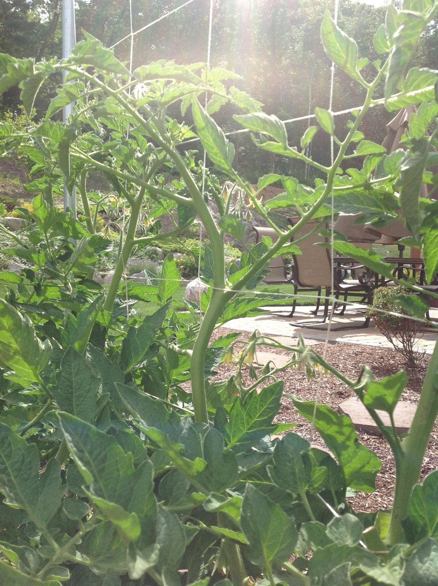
would the plant stem at column 124, row 252 be more than 0.03 metres across
no
Range to the plant stem at column 124, row 252?
about 1.62 metres
